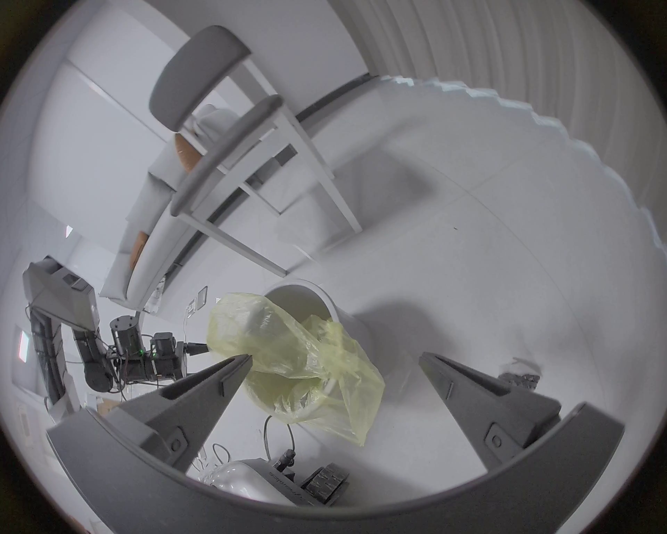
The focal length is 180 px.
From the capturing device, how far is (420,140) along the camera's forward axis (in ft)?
2.052

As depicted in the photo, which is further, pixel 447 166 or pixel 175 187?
pixel 175 187

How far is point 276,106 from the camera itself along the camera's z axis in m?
0.249

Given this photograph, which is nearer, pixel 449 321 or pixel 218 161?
pixel 218 161

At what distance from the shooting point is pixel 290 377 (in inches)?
8.50

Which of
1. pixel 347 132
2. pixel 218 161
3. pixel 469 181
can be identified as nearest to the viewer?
pixel 218 161

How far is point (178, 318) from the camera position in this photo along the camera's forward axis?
1.134 m

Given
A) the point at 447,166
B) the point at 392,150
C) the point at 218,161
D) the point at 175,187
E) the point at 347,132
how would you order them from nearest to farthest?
the point at 218,161 < the point at 447,166 < the point at 392,150 < the point at 347,132 < the point at 175,187

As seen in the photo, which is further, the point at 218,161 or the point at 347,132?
the point at 347,132

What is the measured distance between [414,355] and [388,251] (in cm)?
29.0

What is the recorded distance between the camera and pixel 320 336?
9.12 inches

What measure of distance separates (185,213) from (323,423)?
1.743 feet

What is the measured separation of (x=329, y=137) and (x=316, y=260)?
0.921 m

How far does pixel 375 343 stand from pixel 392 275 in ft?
0.605

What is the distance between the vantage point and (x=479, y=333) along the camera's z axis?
12.31 inches

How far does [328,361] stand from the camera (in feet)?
0.622

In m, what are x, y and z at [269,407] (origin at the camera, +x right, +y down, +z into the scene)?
(-0.096, 0.214, 0.223)

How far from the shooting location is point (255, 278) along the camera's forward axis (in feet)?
2.546

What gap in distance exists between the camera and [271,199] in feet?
3.362

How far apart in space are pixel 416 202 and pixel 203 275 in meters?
1.377

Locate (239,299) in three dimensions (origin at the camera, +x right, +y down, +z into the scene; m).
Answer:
(-0.137, 0.047, 0.245)

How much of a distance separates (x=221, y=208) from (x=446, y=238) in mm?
1730

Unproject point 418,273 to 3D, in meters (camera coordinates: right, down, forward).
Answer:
(0.226, 0.016, 0.441)
